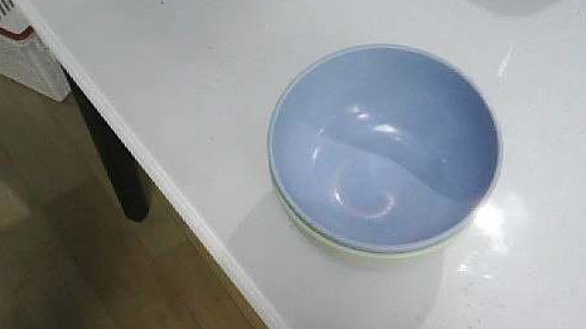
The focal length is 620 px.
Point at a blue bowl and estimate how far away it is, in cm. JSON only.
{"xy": [384, 136], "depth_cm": 41.5}
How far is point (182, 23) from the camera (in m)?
0.49
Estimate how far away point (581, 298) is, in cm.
39.3
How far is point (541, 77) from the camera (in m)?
0.47
